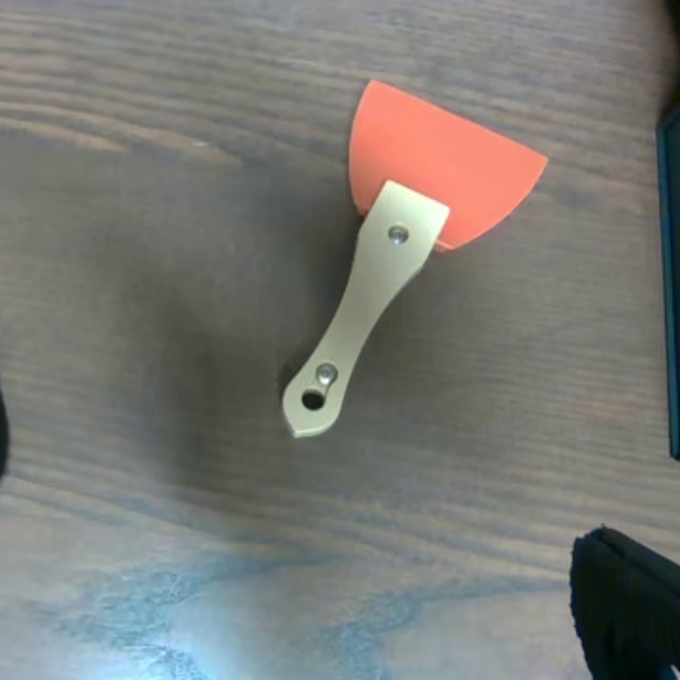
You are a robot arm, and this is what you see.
Relative to my gripper, is the scraper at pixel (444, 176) on the left or the right?
[A] left
[B] right
-> [B] right
In the hand cam, gripper up or down to aim squarely at the scraper?
[A] up
[B] down
-> [A] up
Along the approach direction, how far is the scraper past the fingertips?
[A] 11.4 cm
[B] 23.5 cm
[C] 5.5 cm
-> [B] 23.5 cm
